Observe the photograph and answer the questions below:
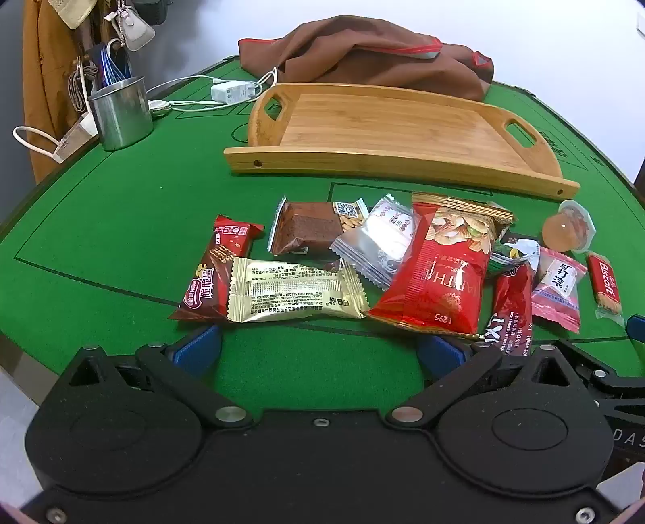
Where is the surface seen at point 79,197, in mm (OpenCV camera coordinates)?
(-283, -66, 263)

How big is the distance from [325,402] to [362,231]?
0.317 ft

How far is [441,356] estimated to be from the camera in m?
0.116

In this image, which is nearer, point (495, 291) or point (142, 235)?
point (495, 291)

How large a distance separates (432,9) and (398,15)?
0.354 feet

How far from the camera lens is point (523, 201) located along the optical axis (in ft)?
0.840

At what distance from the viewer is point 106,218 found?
23.4 centimetres

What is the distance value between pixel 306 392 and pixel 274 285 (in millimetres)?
61

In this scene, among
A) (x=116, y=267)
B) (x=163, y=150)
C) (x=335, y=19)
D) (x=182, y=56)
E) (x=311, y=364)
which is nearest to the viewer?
(x=311, y=364)

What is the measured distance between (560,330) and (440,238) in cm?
11.9

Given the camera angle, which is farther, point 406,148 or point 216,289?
point 406,148

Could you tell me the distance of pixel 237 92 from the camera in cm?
42.2

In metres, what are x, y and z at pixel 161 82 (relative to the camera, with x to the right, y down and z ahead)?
(-0.607, -0.655, 0.889)

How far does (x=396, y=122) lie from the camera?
0.350 meters

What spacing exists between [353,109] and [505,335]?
348mm

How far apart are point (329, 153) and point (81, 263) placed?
0.774 feet

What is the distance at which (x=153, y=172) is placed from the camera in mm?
288

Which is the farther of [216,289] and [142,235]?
[142,235]

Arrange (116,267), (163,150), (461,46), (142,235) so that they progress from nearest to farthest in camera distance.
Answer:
(116,267)
(142,235)
(163,150)
(461,46)

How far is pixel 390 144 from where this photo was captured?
303 millimetres

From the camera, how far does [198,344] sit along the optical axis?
0.115 meters

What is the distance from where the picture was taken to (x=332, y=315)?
0.161 meters

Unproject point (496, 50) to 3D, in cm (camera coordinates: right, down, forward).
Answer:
(55.2, -64.4, 66.4)
